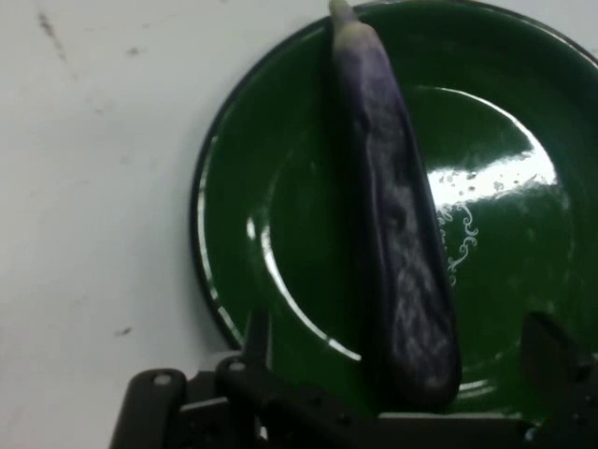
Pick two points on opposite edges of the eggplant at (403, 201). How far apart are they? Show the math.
Real size ≈ 3.3 cm
Edges: (361, 207), (432, 198)
Size in the image = √((432 - 361)² + (207 - 198)²) = 72 px
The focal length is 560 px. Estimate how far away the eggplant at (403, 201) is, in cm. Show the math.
Distance = focal length · real size / size in the image = 560 · 3.3 / 72 = 25.7 cm
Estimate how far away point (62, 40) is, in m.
0.352
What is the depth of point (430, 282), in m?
0.248
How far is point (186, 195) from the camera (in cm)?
31.3
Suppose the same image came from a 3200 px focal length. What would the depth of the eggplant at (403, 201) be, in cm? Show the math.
Distance = focal length · real size / size in the image = 3200 · 3.3 / 72 = 146.7 cm
